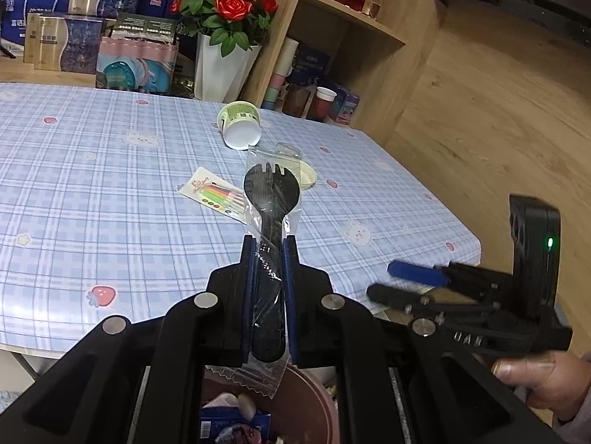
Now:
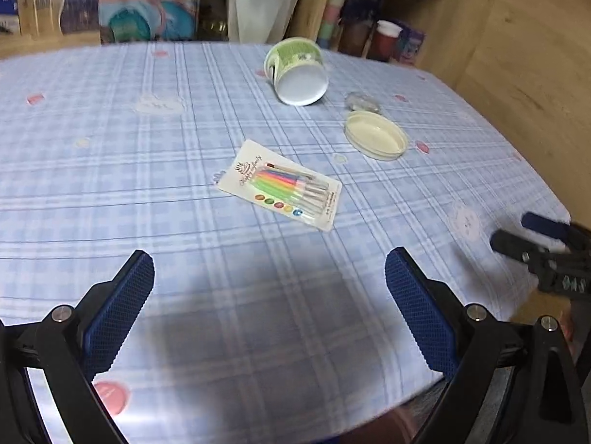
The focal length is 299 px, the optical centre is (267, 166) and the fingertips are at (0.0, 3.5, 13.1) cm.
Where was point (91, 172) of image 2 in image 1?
[97, 174]
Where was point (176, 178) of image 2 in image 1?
[153, 184]
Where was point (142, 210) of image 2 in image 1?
[131, 199]
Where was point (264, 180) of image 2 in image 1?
[208, 191]
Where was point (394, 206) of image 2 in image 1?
[298, 217]
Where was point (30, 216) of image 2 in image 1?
[54, 194]
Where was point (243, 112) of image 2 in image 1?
[199, 150]
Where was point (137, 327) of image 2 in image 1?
[125, 258]
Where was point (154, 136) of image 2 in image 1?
[139, 158]
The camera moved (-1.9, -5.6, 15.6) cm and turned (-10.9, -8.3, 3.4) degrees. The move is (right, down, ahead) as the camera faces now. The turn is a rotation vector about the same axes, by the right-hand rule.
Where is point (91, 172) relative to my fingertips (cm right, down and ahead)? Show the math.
In image 1: (97, 174)
Lens distortion: too large to triangulate
Depth by eye ~ 24.9 cm
Right of the camera ~ -16.8 cm
Down from the camera ~ 0.6 cm
Offset = (right, down, depth) - fingertips = (-16.8, 0.6, 24.9) - (0.0, 3.5, 13.1) = (-16.8, -2.9, 11.8) cm
Would the fingertips close on that exact spot? no
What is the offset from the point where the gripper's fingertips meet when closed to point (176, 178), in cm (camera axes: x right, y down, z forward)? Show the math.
In image 1: (153, 184)
Lens distortion: small
Without the rotation = (153, 184) rotated by (10.9, 8.3, -3.4) degrees = (200, 133)
Disparity in y = 133 - 178 = -45 px
Pixels from centre = 133 - 166 = -33 px
Depth = (focal length * move down - pixels from centre * move ahead) / disparity = (299 * (-5.6) - (-33) * 15.6) / (-45) = (-1674.4 - (-514.8)) / (-45) = -1159.6 / (-45) = 25.8 cm
Right of the camera ~ -8.1 cm
Down from the camera ~ 1.1 cm
Offset = (right, down, depth) - fingertips = (-8.1, 1.1, 25.8) - (0.0, 3.5, 13.1) = (-8.1, -2.4, 12.7) cm
Would the fingertips close on that exact spot? no
